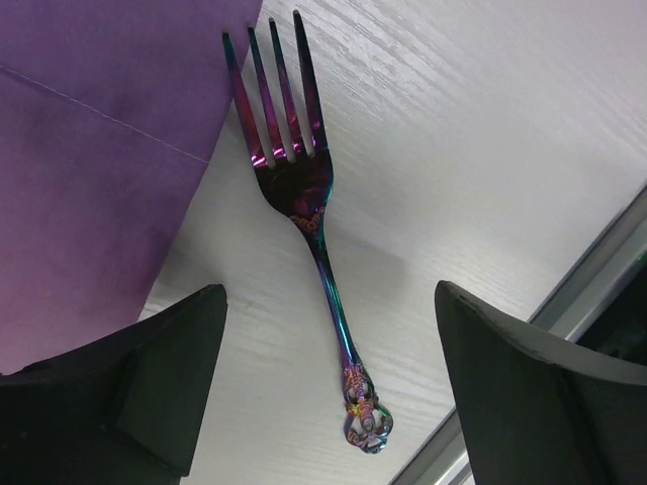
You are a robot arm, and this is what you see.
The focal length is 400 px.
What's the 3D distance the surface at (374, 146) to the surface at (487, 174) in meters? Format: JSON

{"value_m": 0.049}

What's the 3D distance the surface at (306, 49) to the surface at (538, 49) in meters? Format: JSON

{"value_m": 0.083}

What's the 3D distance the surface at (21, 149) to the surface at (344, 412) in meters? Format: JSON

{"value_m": 0.164}

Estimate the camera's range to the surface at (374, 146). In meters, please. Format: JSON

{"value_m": 0.137}

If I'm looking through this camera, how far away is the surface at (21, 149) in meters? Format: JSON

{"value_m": 0.107}

